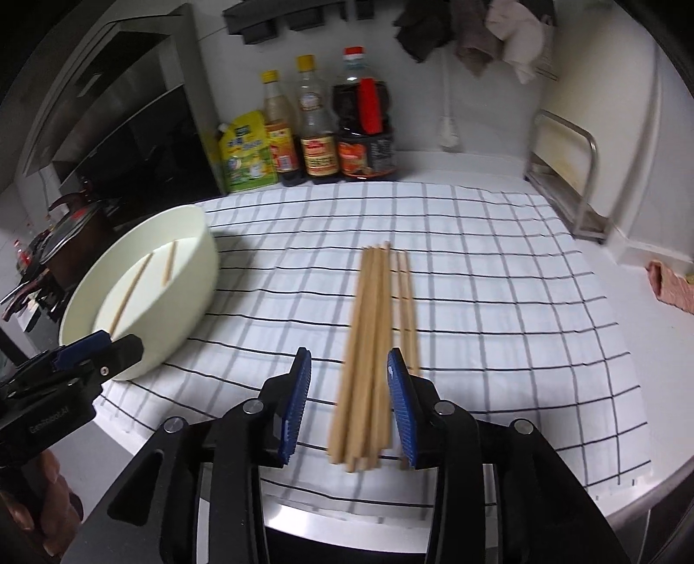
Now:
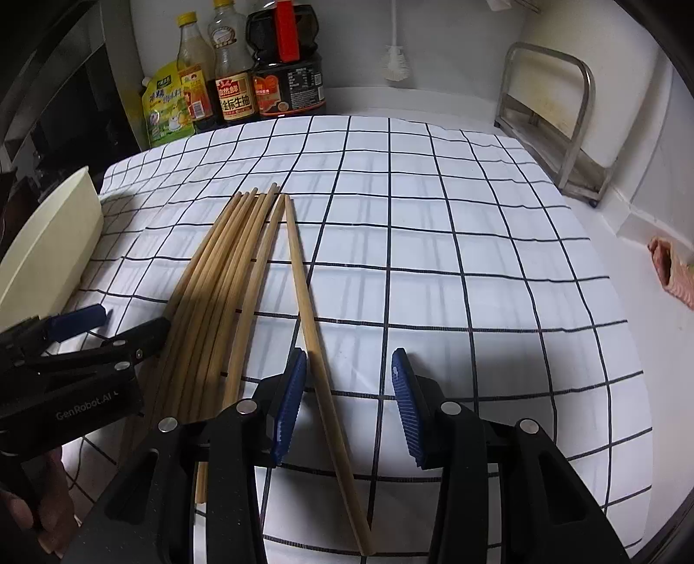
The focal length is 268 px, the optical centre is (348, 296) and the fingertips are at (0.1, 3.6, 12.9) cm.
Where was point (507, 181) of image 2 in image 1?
[538, 236]
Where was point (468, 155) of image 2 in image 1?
[511, 216]
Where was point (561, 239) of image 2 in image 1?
[574, 275]
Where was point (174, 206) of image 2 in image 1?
[299, 251]
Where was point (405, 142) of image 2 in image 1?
[467, 207]
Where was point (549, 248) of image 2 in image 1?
[566, 283]
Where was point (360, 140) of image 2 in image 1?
[436, 206]
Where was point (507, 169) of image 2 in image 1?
[538, 225]
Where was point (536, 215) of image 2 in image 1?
[558, 260]
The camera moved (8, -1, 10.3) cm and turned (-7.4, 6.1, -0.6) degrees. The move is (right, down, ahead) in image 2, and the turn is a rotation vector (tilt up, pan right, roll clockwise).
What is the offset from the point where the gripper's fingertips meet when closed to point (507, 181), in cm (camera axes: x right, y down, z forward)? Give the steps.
Same point in image 1: (538, 236)
Lens distortion: too large to triangulate
Depth by eye ≈ 20.8 cm
Right of the camera ≈ 15.4 cm
Down from the camera ≈ -11.2 cm
Offset = (right, down, depth) - fingertips = (15.4, -11.2, 20.8) - (0.1, 3.6, 12.9) = (15.3, -14.8, 7.9) cm
If I closed now, would that point be between the fingertips? no
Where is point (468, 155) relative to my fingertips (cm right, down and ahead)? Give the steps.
Same point in image 1: (511, 216)
Lens distortion: too large to triangulate
Depth by eye ≈ 23.8 cm
Right of the camera ≈ 12.9 cm
Down from the camera ≈ -15.1 cm
Offset = (right, down, depth) - fingertips = (12.9, -15.1, 23.8) - (0.1, 3.6, 12.9) = (12.8, -18.7, 10.9) cm
If I closed now, would that point be between the fingertips? no
